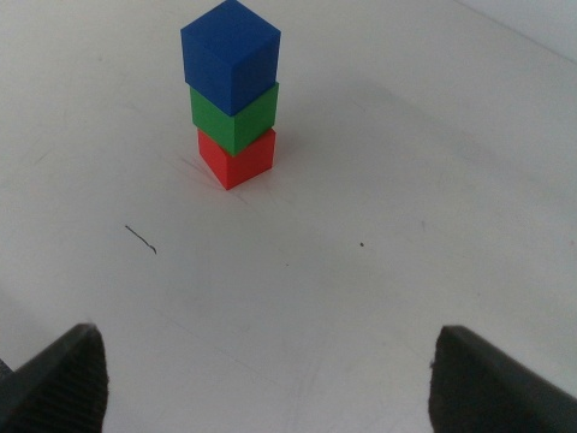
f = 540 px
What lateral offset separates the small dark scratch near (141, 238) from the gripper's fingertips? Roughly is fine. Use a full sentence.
Measured left/right from the fingertips, the small dark scratch near (141, 238) sits 9 cm left.
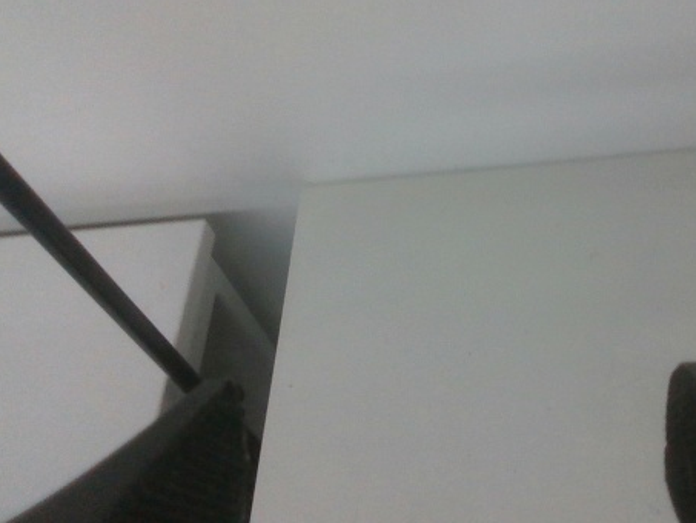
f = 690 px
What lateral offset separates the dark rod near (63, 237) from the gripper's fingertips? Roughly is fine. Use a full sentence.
Measured left/right from the fingertips, the dark rod near (63, 237) sits 23 cm left.
